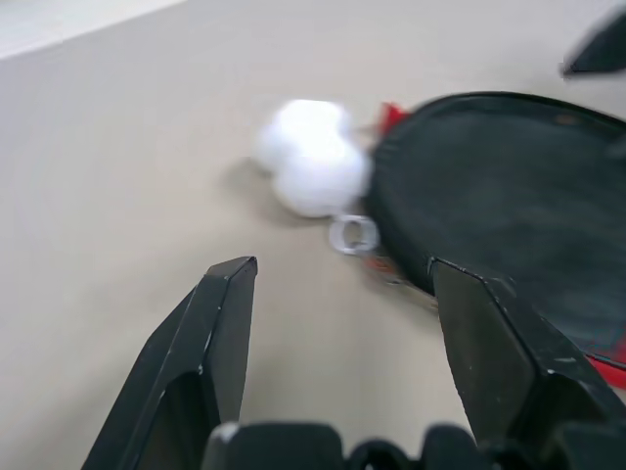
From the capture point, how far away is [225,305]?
0.07m

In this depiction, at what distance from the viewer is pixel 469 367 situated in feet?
0.26

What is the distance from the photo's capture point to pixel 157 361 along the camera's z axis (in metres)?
0.06

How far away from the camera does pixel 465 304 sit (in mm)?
83

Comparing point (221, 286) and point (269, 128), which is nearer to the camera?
point (221, 286)

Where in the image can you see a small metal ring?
(352, 235)

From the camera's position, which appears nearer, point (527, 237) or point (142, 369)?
point (142, 369)

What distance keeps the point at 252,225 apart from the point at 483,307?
12.7cm

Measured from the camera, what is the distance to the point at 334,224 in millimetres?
181

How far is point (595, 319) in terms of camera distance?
5.45 inches

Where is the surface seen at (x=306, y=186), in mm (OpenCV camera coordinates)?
(-3, -23, 170)

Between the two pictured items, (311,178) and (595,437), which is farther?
(311,178)

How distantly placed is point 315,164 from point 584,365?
0.13 metres

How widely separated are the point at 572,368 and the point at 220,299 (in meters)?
0.06

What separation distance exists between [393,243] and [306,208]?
0.138ft

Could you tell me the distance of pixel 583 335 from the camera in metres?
0.13

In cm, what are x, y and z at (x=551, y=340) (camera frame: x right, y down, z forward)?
(4.1, 1.7, 6.5)

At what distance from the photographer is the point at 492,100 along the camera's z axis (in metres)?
0.23
